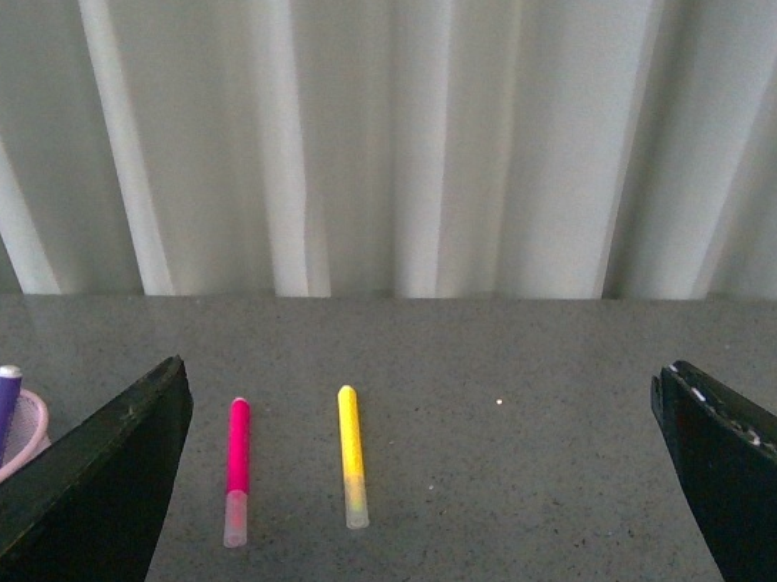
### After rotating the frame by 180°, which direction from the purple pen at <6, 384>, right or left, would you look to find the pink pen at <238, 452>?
left

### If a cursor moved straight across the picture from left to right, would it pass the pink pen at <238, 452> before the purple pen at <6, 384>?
no

